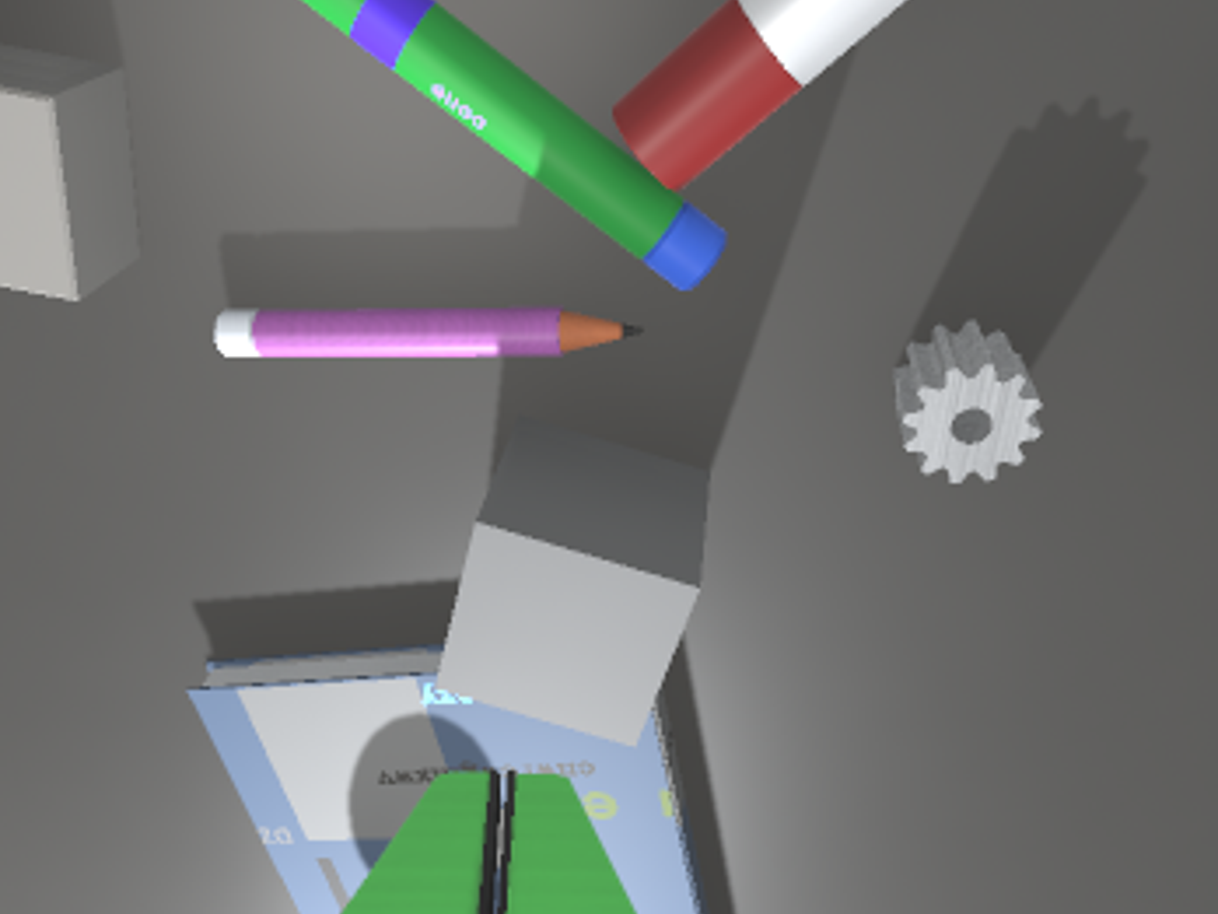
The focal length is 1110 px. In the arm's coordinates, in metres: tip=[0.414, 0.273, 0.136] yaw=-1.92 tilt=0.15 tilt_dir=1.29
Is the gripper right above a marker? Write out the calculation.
Marker: pixel (470, 78)
Spot straight below the gripper: (640, 279)
Offset right in the picture ≈ -0.029 m
Offset up in the picture ≈ 0.037 m
Picture right, in the arm's axes = (cos(yaw), sin(yaw)) = (cos(-1.92), sin(-1.92)) = (-0.342, -0.940)
Picture up, in the arm's axes = (-sin(yaw), cos(yaw)) = (0.940, -0.342)
Move = offset right * picture right + offset up * picture up = -0.029 * (-0.342, -0.940) + 0.037 * (0.940, -0.342) = (0.045, 0.015) m
Target = tip + move = (0.414, 0.273) + (0.045, 0.015) = (0.459, 0.288) m
Length of the move = sqrt(0.045^2 + 0.015^2) = 0.047 m
Lined up (within 0.02 m)? 0.047 >= 0.02, so no
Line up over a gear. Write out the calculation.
Gear: pixel (964, 383)
Spot straight below the gripper: (640, 279)
Offset right in the picture ≈ 0.060 m
Offset up in the picture ≈ -0.007 m
Picture right, in the arm's axes = (cos(yaw), sin(yaw)) = (cos(-1.92), sin(-1.92)) = (-0.342, -0.940)
Picture up, in the arm's axes = (-sin(yaw), cos(yaw)) = (0.940, -0.342)
Move = offset right * picture right + offset up * picture up = 0.060 * (-0.342, -0.940) + (-0.007) * (0.940, -0.342) = (-0.027, -0.054) m
Target = tip + move = (0.414, 0.273) + (-0.027, -0.054) = (0.387, 0.219) m
Length of the move = sqrt((-0.027)^2 + (-0.054)^2) = 0.060 m
Lined up before moving (within 0.02 m)? 0.060 >= 0.02, so no
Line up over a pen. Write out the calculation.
Pen: pixel (411, 334)
Spot straight below the gripper: (640, 279)
Offset right in the picture ≈ -0.044 m
Offset up in the picture ≈ -0.012 m
Picture right, in the arm's axes = (cos(yaw), sin(yaw)) = (cos(-1.92), sin(-1.92)) = (-0.342, -0.940)
Picture up, in the arm's axes = (-sin(yaw), cos(yaw)) = (0.940, -0.342)
Move = offset right * picture right + offset up * picture up = -0.044 * (-0.342, -0.940) + (-0.012) * (0.940, -0.342) = (0.004, 0.045) m
Target = tip + move = (0.414, 0.273) + (0.004, 0.045) = (0.418, 0.318) m
Length of the move = sqrt(0.004^2 + 0.045^2) = 0.045 m
Lined up before moving (within 0.02 m)? 0.045 >= 0.02, so no
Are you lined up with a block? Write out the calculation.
Block: pixel (575, 583)
Spot straight below the gripper: (640, 279)
Offset right in the picture ≈ -0.005 m
Offset up in the picture ≈ -0.042 m
Picture right, in the arm's axes = (cos(yaw), sin(yaw)) = (cos(-1.92), sin(-1.92)) = (-0.342, -0.940)
Picture up, in the arm's axes = (-sin(yaw), cos(yaw)) = (0.940, -0.342)
Move = offset right * picture right + offset up * picture up = -0.005 * (-0.342, -0.940) + (-0.042) * (0.940, -0.342) = (-0.038, 0.019) m
Target = tip + move = (0.414, 0.273) + (-0.038, 0.019) = (0.376, 0.292) m
Length of the move = sqrt((-0.038)^2 + 0.019^2) = 0.042 m
Lined up (within 0.02 m)? 0.042 >= 0.02, so no
